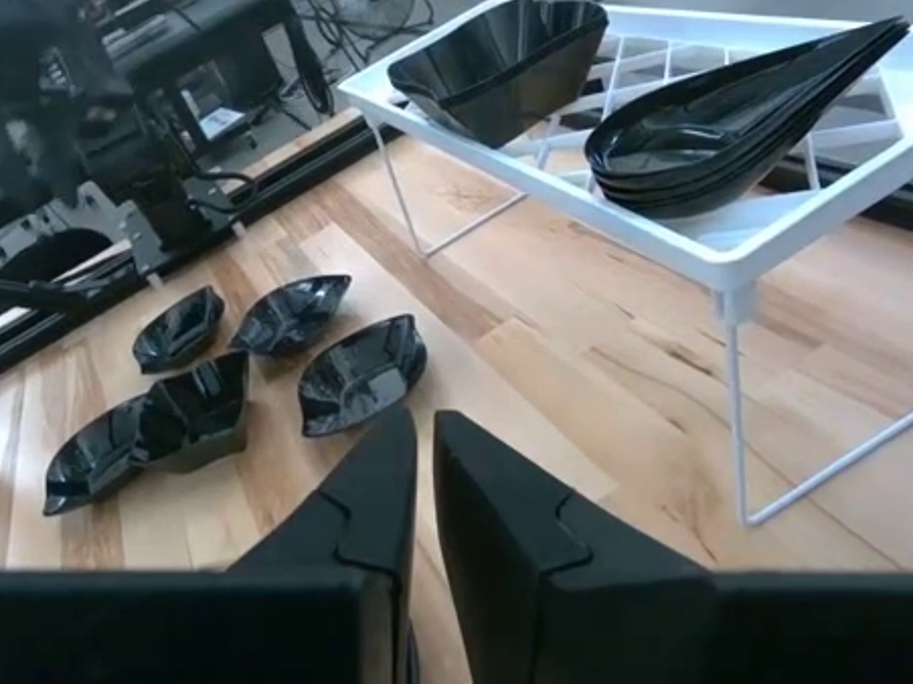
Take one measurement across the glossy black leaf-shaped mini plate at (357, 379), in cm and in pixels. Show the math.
Real size ≈ 8.9 cm
Edge pixels: (301, 406), (424, 344)
Size in pixels = √((424 − 301)² + (406 − 344)²) = 138 px
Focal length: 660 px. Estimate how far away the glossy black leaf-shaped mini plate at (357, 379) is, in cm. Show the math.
Distance from the camera = focal length × real size ÷ size in pixels = 660 × 8.9 ÷ 138 = 42.6 cm
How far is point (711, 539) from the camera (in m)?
0.278
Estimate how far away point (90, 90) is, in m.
0.484
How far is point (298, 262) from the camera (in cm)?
61.8
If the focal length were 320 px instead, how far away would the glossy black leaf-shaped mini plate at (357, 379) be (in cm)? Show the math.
Distance from the camera = focal length × real size ÷ size in pixels = 320 × 8.9 ÷ 138 = 20.6 cm
